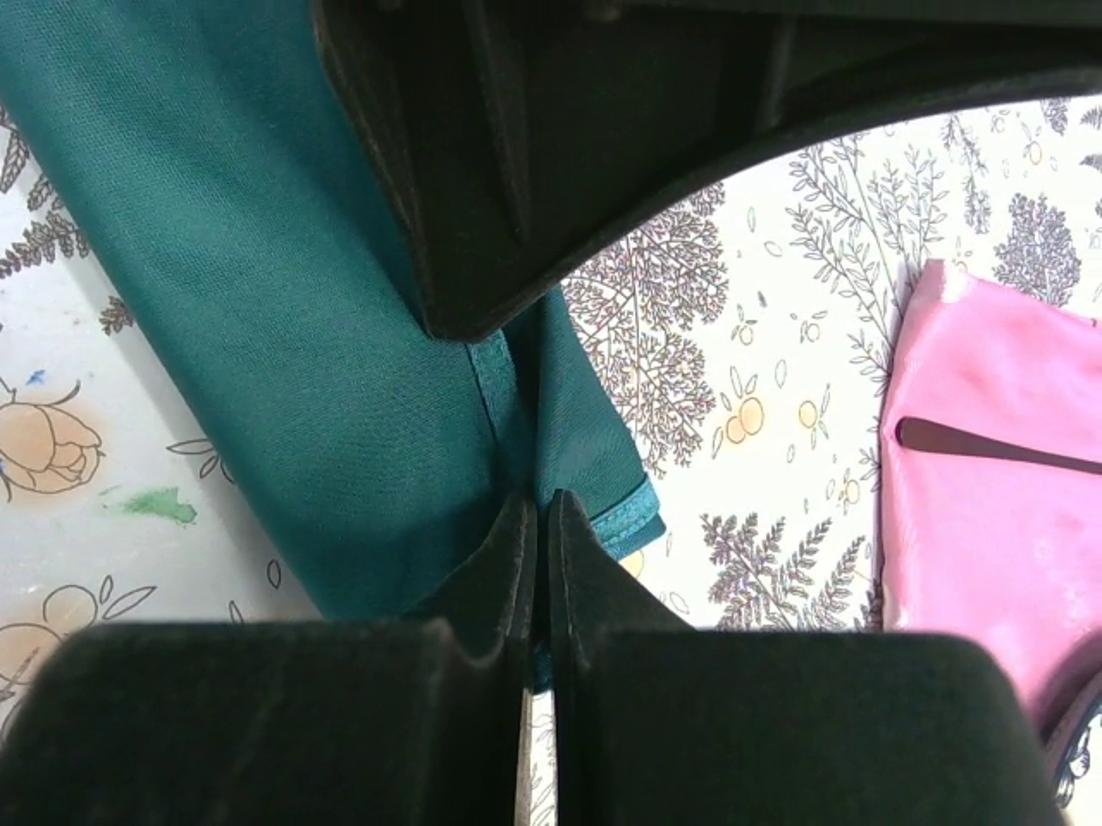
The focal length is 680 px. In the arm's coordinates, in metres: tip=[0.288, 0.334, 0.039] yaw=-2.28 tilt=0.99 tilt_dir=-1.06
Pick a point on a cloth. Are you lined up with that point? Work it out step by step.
Cloth: at (992, 560)
Going straight down, the gripper lands at: (503, 499)
Gap right in the image ≈ 0.200 m
Gap up in the image ≈ -0.032 m
Image right, in the arm's axes = (cos(yaw), sin(yaw)) = (cos(-2.28), sin(-2.28)) = (-0.651, -0.759)
Image up, in the arm's axes = (-sin(yaw), cos(yaw)) = (0.759, -0.651)
Move = gap right · image right + gap up · image up = 0.200 · (-0.651, -0.759) + (-0.032) · (0.759, -0.651) = (-0.154, -0.131) m
Goal = tip + move = (0.288, 0.334) + (-0.154, -0.131) = (0.134, 0.203) m
Length of the move = √((-0.154)² + (-0.131)²) = 0.202 m
Lined up (within 0.02 m)? 0.202 ≥ 0.02, so no
